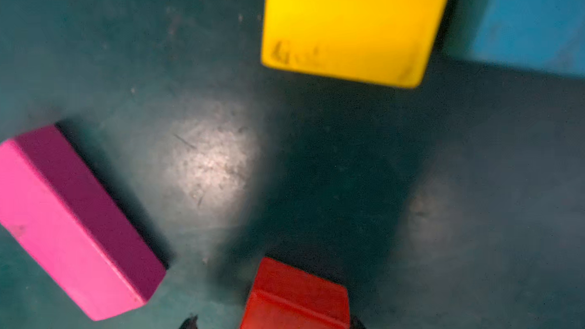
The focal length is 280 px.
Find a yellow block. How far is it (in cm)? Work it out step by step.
Position in the image: (353, 5)
Endpoints: (266, 3), (440, 18)
Span in pixels = sqrt((440 - 266)**2 + (18 - 3)**2) = 175 px
True span ~ 3.1 cm
Distance = focal length * true span / span in pixels = 280 * 3.1 / 175 = 5.0 cm
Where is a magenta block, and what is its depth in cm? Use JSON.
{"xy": [32, 182], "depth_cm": 7.9}
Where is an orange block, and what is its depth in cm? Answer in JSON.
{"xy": [295, 319], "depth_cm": 8.3}
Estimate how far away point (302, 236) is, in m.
0.088
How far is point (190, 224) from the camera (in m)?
0.094
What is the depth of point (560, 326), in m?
0.084
